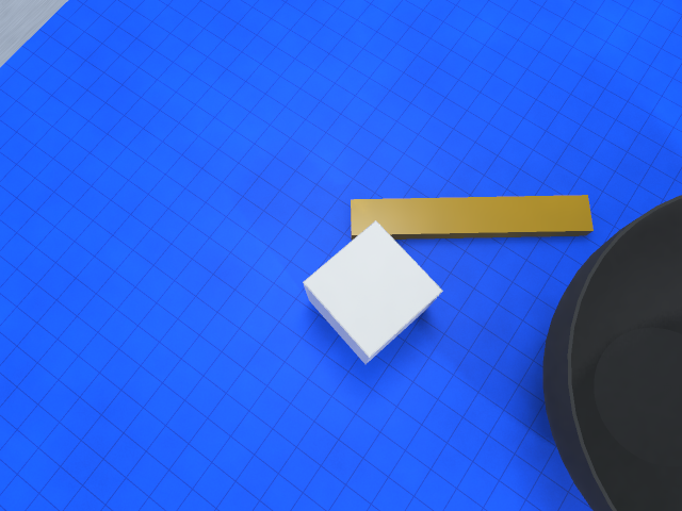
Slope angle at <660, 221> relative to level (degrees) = 78 deg
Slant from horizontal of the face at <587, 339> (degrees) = 36 deg
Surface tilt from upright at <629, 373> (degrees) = 90 deg
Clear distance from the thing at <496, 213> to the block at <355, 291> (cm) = 0.5 cm
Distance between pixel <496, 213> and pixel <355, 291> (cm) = 10.5 cm
